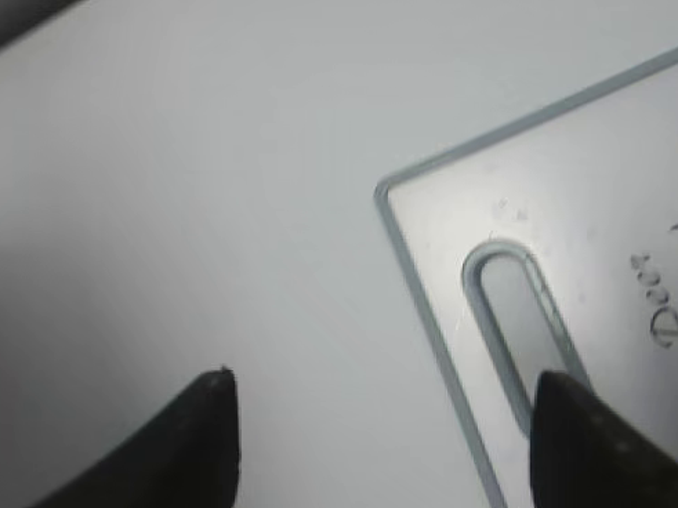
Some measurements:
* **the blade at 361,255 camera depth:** blade not visible
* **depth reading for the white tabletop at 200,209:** 42 centimeters
